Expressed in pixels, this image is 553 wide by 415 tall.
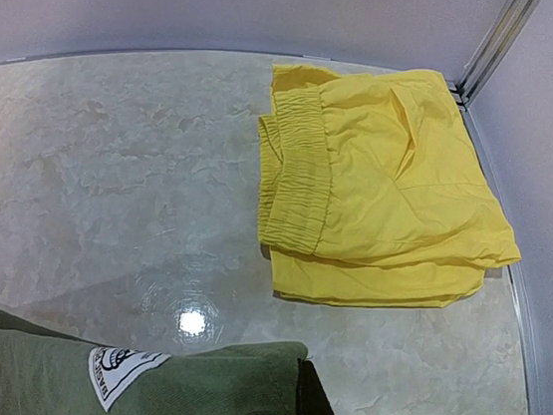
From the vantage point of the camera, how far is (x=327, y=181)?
0.308 metres

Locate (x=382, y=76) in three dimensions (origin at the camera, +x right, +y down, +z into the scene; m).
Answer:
(0.128, -0.159, 0.379)

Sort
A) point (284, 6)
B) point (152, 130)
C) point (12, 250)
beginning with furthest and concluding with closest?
point (284, 6), point (152, 130), point (12, 250)

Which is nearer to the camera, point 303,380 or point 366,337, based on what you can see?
point 303,380

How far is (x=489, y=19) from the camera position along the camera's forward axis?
0.388 meters

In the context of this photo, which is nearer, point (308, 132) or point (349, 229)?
point (349, 229)

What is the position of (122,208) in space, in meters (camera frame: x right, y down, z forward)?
(-0.159, 0.002, 0.326)

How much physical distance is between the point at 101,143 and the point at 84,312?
0.196 m

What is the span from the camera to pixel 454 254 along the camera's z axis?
30.0 centimetres

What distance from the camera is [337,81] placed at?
0.350 m

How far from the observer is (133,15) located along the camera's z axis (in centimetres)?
40.6

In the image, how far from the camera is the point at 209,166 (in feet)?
1.181

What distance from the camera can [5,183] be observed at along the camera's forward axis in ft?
1.055

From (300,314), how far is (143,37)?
17.28 inches

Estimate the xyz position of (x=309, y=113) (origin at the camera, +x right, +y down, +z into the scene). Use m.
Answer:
(0.034, -0.097, 0.342)

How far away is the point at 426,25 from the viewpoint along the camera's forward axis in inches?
16.44

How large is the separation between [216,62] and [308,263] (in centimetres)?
30.9

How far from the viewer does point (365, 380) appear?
0.274m

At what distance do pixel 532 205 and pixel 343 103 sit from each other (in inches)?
11.83

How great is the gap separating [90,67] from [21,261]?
0.960 feet

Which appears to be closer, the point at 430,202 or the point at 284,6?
the point at 430,202

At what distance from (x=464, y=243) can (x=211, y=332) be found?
256 millimetres

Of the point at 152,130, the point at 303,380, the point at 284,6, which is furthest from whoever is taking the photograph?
the point at 284,6
